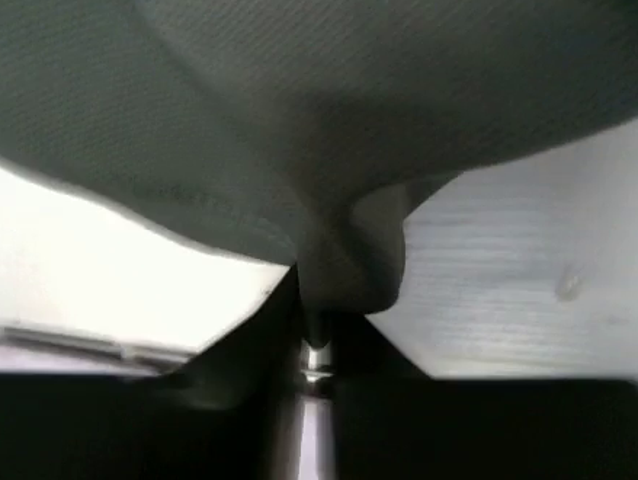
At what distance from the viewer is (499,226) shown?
0.389ft

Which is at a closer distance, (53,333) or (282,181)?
(282,181)

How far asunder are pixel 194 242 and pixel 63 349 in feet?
0.400

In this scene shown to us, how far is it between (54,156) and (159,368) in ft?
0.399

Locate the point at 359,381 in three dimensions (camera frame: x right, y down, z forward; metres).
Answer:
(0.003, 0.009, 0.035)

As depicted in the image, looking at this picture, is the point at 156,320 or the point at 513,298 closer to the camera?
the point at 513,298

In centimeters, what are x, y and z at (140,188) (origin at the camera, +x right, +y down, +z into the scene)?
(-4.0, -1.2, 12.8)

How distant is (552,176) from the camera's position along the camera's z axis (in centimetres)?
10.5

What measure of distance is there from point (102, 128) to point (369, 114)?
5.7cm

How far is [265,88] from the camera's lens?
0.091m

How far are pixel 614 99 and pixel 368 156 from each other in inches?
1.53

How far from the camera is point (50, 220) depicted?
0.165 metres

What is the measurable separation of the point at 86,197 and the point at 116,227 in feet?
0.040

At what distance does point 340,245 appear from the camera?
0.391 feet

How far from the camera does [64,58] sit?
0.104m

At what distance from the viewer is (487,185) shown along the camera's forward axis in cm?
11.1

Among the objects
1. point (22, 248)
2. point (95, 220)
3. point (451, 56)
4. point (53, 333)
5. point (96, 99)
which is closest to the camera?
point (451, 56)

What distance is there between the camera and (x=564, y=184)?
105 millimetres

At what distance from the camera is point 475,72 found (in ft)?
0.268

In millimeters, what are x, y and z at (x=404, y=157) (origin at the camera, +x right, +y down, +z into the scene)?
(15, -14, 95)

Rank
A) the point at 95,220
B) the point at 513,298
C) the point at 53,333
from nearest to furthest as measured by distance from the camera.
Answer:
the point at 513,298
the point at 95,220
the point at 53,333

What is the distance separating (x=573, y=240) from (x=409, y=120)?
5.0 centimetres

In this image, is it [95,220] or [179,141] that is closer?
[179,141]
